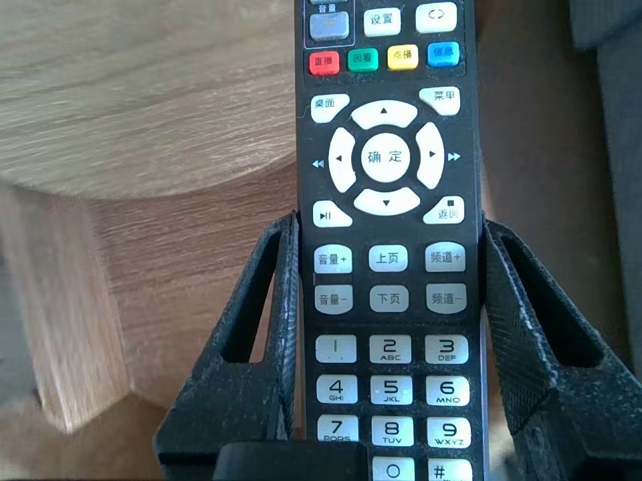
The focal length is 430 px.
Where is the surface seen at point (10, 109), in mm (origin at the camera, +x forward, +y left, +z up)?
(234, 162, 69)

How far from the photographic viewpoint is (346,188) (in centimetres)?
10.3

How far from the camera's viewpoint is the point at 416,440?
0.10m

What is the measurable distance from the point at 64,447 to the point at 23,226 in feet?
0.43

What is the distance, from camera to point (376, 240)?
10.1 cm

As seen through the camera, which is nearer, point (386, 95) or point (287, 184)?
point (386, 95)

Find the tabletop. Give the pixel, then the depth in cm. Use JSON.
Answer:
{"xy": [101, 93], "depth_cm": 22.5}

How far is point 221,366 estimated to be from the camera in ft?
0.23

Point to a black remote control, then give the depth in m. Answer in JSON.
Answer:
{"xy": [386, 157], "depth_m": 0.102}

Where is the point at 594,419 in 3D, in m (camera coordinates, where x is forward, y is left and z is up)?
(0.059, -0.039, -0.025)

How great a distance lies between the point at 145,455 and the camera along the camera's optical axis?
0.875 feet

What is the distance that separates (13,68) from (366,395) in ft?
0.82

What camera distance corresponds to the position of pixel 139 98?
0.22 metres

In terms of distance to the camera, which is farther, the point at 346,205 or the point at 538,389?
the point at 346,205

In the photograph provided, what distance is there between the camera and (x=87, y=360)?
289 millimetres

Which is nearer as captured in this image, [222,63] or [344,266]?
[344,266]

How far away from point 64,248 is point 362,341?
0.848 ft

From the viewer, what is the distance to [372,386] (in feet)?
0.33

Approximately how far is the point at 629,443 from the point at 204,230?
0.928ft
